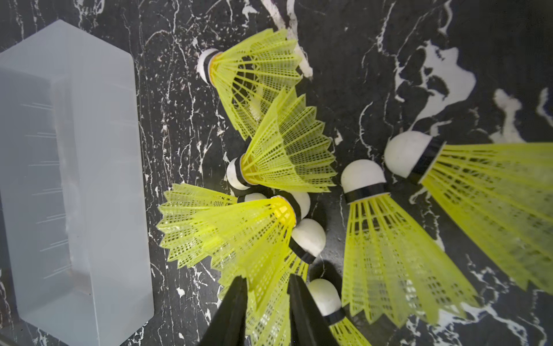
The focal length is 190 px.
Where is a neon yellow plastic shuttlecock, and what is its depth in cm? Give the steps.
Position in the image: (262, 75)
Edge pixels: (220, 98), (293, 51)
Apparent size = √((293 - 220)² + (98 - 51)²) = 87 px
Physical size ≈ 6.6 cm
Distance from the camera = focal length · physical size / apparent size = 190 · 6.6 / 87 = 14.4 cm
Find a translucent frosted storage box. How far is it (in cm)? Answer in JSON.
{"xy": [72, 191], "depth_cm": 27.3}
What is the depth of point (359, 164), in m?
0.12
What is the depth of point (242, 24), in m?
0.16
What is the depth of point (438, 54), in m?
0.12
